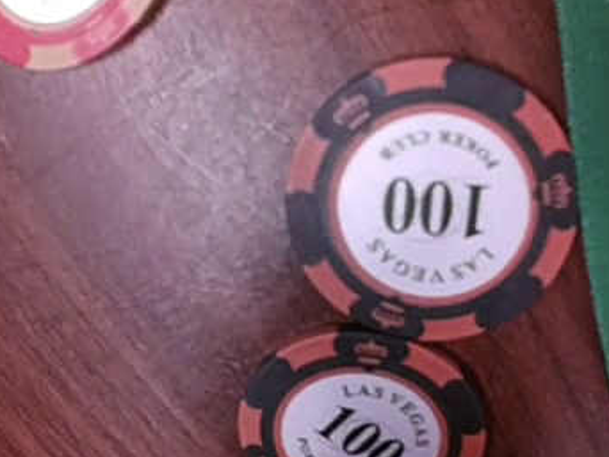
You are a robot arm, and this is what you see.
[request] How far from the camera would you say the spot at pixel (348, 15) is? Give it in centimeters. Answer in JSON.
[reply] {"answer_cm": 7.5}
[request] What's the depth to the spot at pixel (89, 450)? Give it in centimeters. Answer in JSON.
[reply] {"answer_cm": 10.6}
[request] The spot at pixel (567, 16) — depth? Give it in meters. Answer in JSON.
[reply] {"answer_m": 0.069}
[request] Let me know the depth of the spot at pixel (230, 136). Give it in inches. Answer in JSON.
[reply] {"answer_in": 3.3}
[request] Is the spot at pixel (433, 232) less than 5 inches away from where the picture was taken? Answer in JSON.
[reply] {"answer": true}
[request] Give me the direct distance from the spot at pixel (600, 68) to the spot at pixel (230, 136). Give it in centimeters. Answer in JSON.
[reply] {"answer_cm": 5.1}
